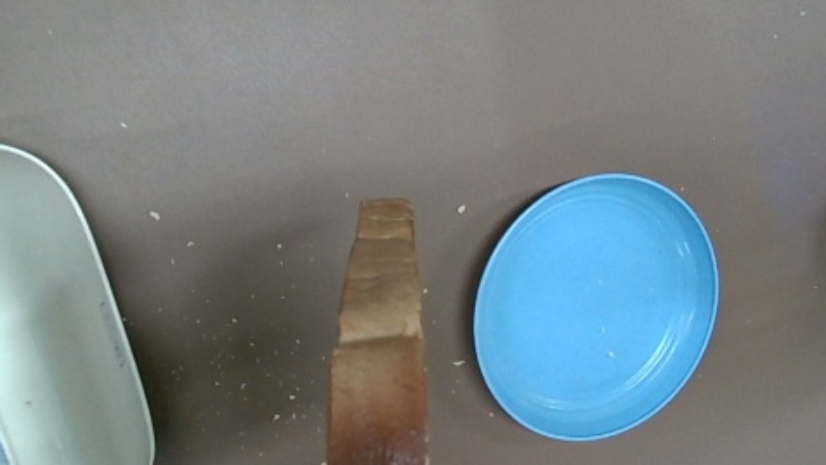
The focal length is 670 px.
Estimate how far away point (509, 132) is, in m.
0.458
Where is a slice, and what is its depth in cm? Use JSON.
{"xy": [377, 380], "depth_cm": 12.7}
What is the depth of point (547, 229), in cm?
47.2
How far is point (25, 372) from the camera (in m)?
0.257
